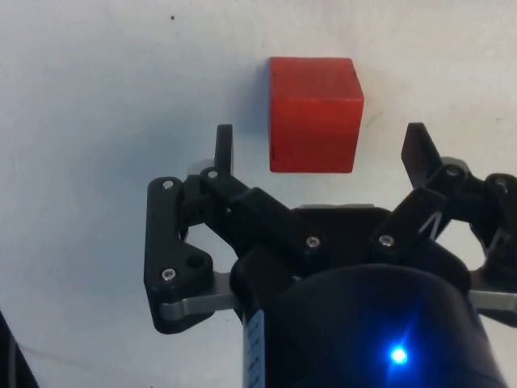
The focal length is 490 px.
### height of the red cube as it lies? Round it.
2 inches

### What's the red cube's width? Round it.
2 inches

